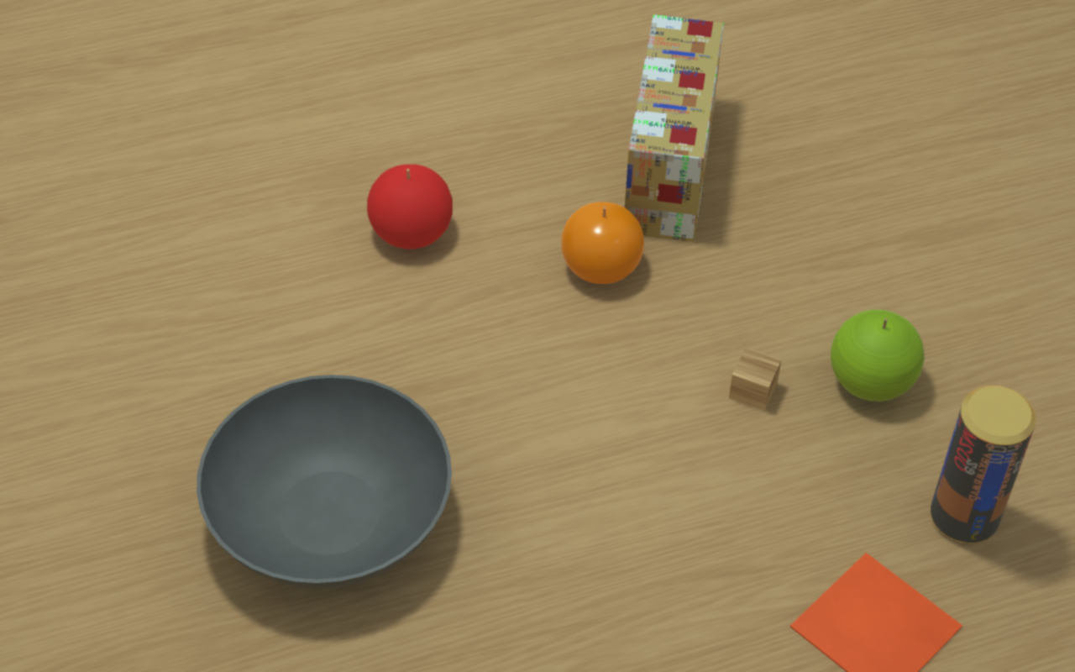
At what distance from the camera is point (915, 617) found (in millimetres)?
1380

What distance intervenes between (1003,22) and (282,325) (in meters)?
0.77

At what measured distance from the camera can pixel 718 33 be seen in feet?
5.37

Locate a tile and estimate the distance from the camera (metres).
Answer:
(875,622), 1.377 metres

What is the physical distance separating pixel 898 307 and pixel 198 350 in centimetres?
58.2

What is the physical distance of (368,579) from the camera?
135.4 centimetres

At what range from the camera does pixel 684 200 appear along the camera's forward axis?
5.184 ft

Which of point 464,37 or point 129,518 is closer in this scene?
point 129,518

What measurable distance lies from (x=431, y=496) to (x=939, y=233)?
524mm

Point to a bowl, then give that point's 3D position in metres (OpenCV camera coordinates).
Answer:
[324,480], at (-0.164, 0.112, 1.449)

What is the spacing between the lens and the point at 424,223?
5.134 ft

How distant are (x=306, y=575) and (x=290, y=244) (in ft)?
1.13

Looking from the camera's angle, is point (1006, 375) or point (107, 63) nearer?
point (1006, 375)

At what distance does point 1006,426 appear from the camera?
1.33 m

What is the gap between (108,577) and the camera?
4.577 ft

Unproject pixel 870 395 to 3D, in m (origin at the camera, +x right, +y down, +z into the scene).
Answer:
(0.263, 0.047, 1.480)

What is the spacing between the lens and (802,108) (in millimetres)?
1727

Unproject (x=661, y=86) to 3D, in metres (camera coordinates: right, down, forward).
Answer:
(0.105, -0.211, 1.593)

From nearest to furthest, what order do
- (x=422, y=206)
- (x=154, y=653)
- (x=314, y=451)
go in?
(x=154, y=653) < (x=314, y=451) < (x=422, y=206)
